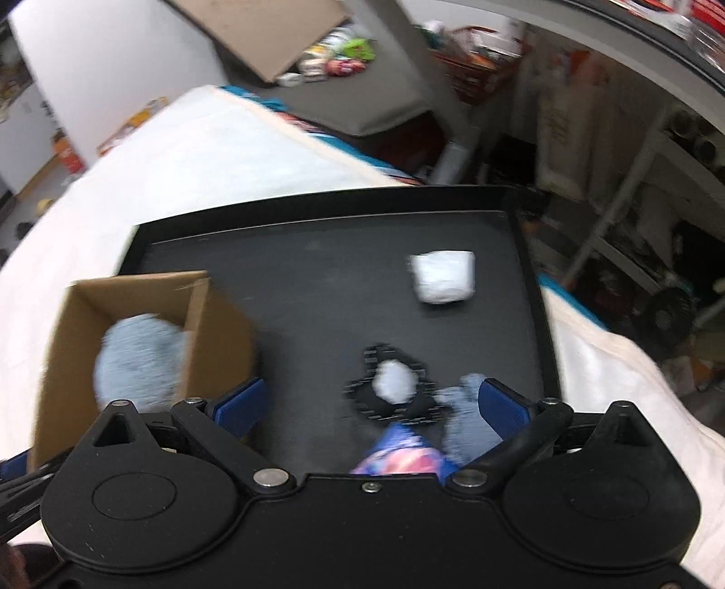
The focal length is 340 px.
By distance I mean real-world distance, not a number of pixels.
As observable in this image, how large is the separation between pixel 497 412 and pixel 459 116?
0.527 m

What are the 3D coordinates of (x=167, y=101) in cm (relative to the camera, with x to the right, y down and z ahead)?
(-90.6, -87.9, 111.0)

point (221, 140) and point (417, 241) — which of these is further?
point (221, 140)

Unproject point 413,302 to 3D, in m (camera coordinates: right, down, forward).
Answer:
(0.033, 0.003, 0.269)

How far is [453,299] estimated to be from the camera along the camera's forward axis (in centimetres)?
24.9

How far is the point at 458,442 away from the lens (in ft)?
0.665

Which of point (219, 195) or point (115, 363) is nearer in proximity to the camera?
point (115, 363)

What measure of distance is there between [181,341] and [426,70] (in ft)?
1.362

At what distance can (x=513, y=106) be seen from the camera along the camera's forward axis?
0.619 metres

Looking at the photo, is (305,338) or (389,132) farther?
(389,132)

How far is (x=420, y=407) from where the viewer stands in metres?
0.218

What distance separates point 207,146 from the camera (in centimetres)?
42.3

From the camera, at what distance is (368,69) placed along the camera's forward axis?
1.890 ft

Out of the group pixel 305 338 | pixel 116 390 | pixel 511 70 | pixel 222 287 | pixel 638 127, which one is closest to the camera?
pixel 116 390

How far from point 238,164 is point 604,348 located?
44.7 cm

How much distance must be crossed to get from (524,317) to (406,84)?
0.484m

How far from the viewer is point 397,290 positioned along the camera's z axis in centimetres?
27.6

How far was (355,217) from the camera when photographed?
31.4cm

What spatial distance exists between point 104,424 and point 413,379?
0.636 feet

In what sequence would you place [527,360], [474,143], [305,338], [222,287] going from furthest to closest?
[474,143]
[222,287]
[305,338]
[527,360]

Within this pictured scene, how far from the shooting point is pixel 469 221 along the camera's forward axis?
300 millimetres

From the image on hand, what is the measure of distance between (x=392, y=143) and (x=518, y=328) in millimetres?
369

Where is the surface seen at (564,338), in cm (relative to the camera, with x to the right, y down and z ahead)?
(15.3, 3.1, 23.6)
